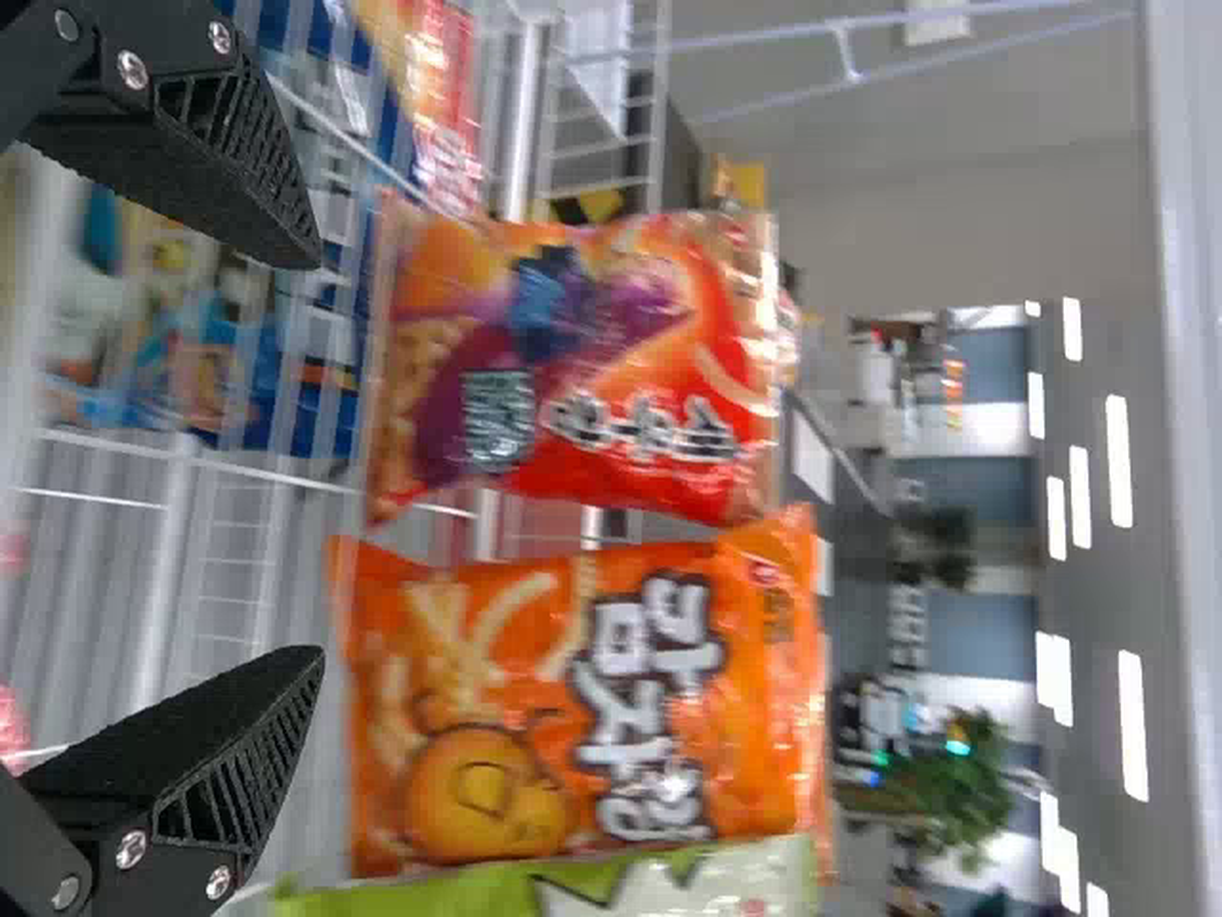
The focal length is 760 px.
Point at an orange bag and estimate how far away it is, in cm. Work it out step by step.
Position in the image: (613, 698)
Endpoints: (352, 708), (824, 675)
Size in pixels = √((824 - 352)² + (708 - 675)²) = 473 px
Real size ≈ 21.1 cm
Depth = focal length · real size / size in pixels = 760 · 21.1 / 473 = 33.9 cm
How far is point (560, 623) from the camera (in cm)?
32.4
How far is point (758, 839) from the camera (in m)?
0.319
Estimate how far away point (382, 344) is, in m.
0.354
